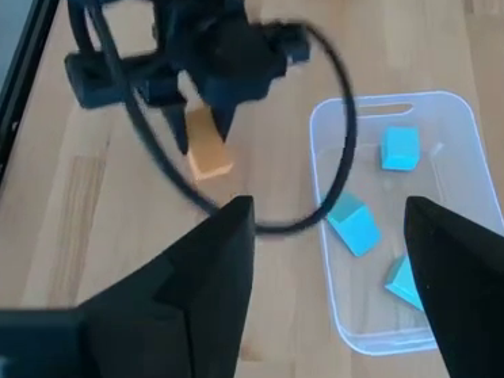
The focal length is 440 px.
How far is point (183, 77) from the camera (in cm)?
43.4
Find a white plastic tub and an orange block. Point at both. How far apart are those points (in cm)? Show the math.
White plastic tub: pixel (382, 325), depth ≈ 37.4 cm
Orange block: pixel (210, 161), depth ≈ 37.8 cm
Offset across the image ≈ 20.4 cm
Depth offset = 37.8 − 37.4 = 0.4 cm
Straight-line distance = √(offset across the image² + depth offset²) = √(20.4² + 0.4²) = 20.4 cm
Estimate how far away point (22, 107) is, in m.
0.46
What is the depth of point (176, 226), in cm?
40.4
